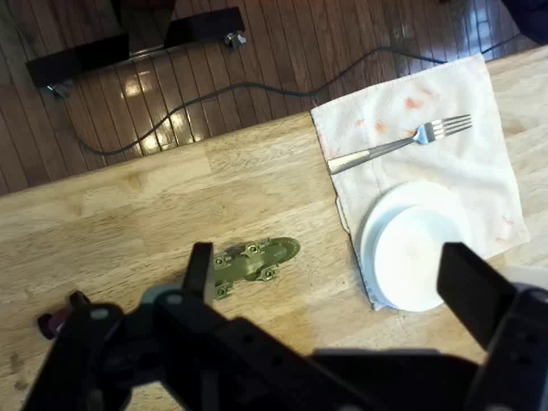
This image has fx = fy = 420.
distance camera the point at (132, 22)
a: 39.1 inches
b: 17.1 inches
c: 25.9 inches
a: 39.1 inches
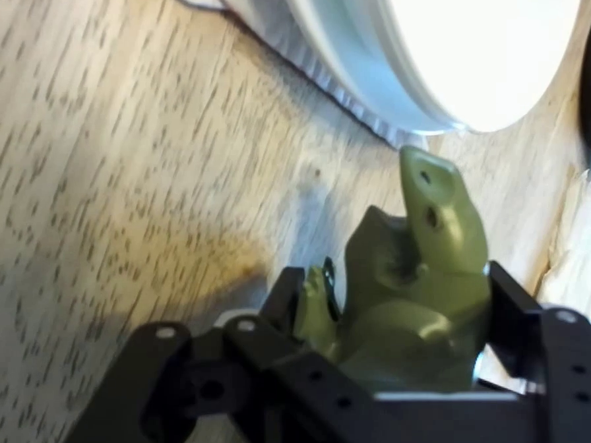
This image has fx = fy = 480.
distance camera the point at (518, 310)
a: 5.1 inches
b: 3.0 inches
a: 5.1 inches
